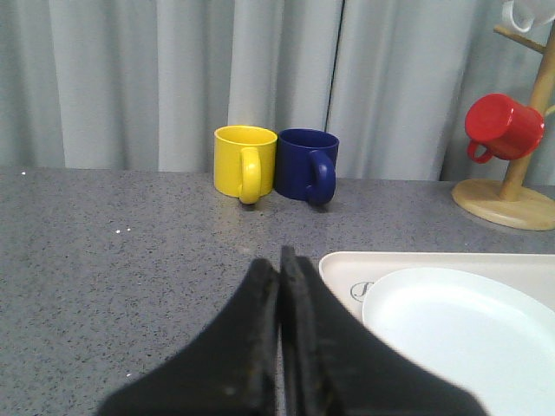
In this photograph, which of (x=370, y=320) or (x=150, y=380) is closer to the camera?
(x=150, y=380)

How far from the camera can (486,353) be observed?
0.36 metres

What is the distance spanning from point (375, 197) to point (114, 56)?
0.43 m

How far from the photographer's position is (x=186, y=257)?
454 millimetres

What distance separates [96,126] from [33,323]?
0.36 meters

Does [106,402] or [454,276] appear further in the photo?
[454,276]

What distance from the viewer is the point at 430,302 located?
41.6 cm

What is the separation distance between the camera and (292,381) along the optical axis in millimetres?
92

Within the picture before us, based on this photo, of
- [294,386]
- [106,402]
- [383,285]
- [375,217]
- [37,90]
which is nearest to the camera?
[106,402]

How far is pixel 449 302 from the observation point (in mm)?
419

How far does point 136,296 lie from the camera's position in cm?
39.1

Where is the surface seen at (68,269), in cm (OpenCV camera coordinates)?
(-20.6, 8.0, 42.0)

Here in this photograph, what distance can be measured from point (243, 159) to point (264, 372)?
490 millimetres

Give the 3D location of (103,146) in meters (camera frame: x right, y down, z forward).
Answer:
(-0.267, -0.064, 0.653)

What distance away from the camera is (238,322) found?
0.271 ft

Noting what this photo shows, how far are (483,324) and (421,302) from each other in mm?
56

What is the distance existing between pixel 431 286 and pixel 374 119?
0.32 metres

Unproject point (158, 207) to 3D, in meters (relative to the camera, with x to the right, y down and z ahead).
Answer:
(-0.156, 0.025, 0.553)

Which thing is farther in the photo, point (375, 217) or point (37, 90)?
point (37, 90)

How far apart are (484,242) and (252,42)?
40.8 cm

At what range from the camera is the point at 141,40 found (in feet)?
2.04

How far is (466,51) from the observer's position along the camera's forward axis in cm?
61.6

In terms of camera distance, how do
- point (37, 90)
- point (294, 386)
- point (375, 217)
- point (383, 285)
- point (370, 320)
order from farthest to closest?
point (37, 90) → point (375, 217) → point (383, 285) → point (370, 320) → point (294, 386)
